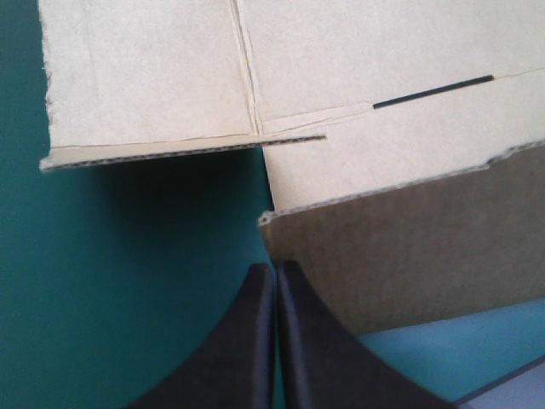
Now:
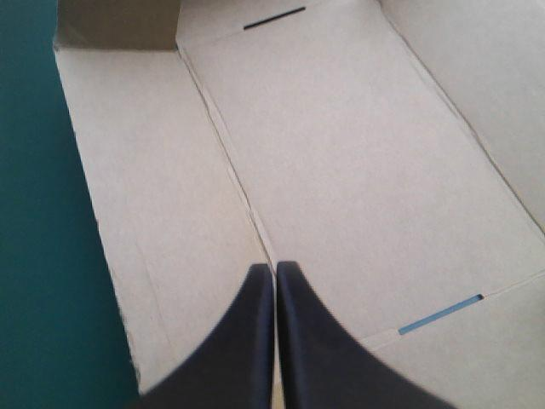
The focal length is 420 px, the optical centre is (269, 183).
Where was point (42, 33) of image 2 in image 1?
out of view
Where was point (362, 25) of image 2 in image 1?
out of view
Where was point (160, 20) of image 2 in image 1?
out of view
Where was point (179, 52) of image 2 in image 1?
out of view
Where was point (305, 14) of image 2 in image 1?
out of view
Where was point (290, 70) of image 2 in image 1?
out of view
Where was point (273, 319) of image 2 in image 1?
on the gripper
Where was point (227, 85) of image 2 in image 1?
out of view
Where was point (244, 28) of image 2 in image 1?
out of view
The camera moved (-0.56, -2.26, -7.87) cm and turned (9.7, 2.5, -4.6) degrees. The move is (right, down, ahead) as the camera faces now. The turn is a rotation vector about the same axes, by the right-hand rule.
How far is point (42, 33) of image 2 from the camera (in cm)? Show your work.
In image 1: out of view, so can't triangulate
Estimated depth ≈ 37.6 cm
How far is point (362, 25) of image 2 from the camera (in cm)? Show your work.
In image 1: out of view, so can't triangulate
Estimated depth ≈ 36.1 cm
